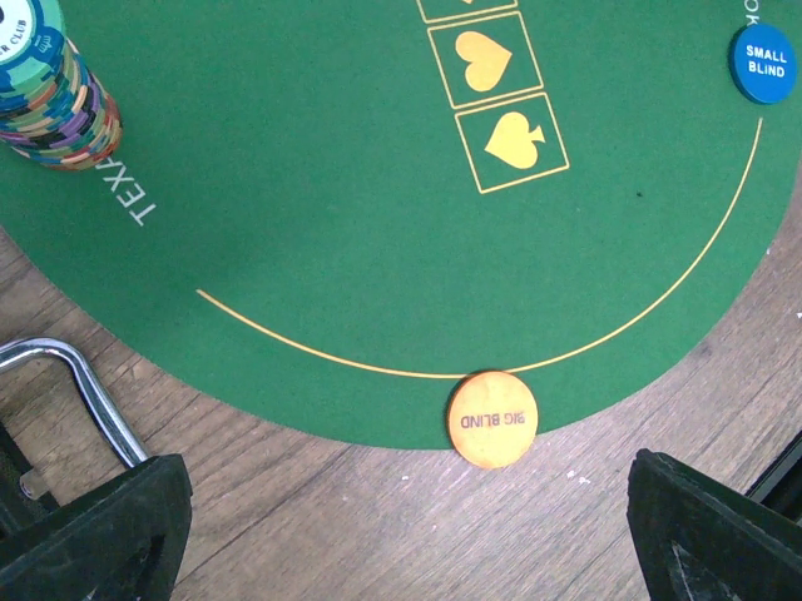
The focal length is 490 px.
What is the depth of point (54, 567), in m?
0.060
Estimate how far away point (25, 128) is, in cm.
15.3
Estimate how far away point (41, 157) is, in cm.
18.4
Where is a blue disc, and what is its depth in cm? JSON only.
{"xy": [765, 59], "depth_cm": 29.9}
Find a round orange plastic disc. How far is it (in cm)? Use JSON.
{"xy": [494, 407], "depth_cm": 24.8}
